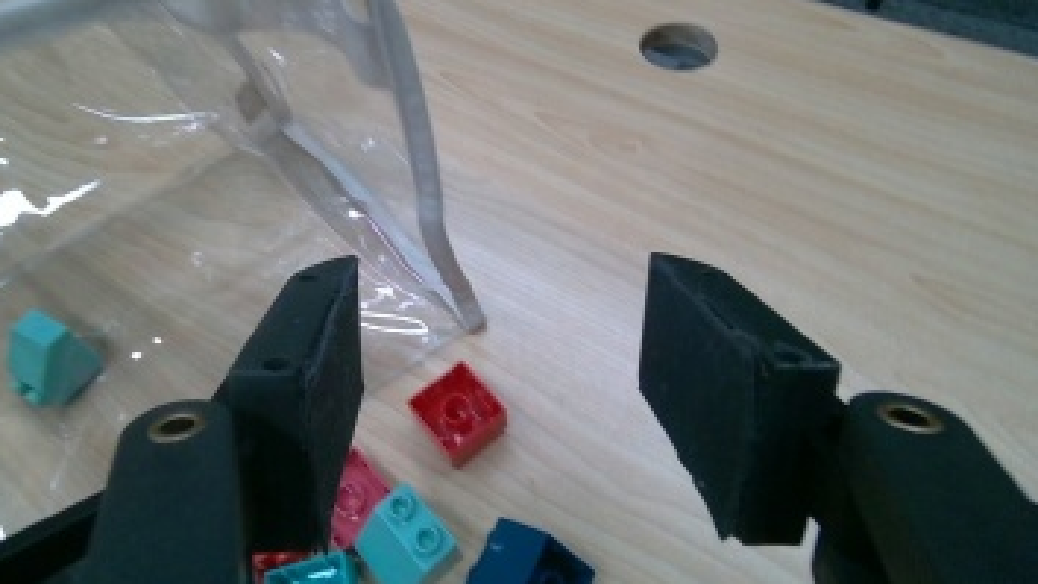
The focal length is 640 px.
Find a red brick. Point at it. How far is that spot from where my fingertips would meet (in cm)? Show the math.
Where the fingertips would meet: at (500, 295), depth ≈ 11.2 cm
Red brick: at (461, 415), depth ≈ 28.0 cm
Forward = object depth − fingertip depth = 28.0 − 11.2 = 16.8 cm
Right of the fingertips ≈ -0.4 cm
Down from the fingertips ≈ 6.2 cm
Total distance = √(forward² + right² + down²) = √(16.8² + (-0.4)² + 6.2²) = 17.9 cm
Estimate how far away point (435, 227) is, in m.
0.246
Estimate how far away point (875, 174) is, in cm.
34.2
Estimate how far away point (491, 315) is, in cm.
32.0
